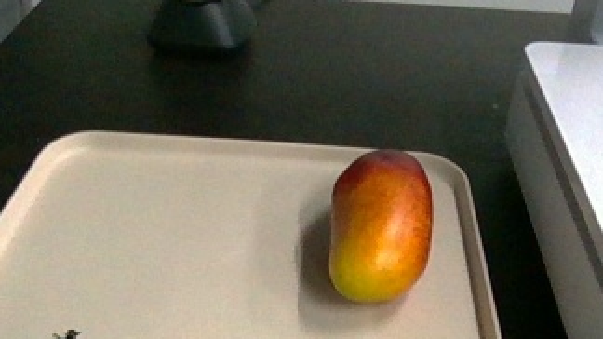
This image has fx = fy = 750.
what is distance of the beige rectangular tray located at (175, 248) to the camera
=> about 466 millimetres
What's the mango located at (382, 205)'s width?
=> about 56 millimetres
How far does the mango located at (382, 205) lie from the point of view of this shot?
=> about 420 millimetres
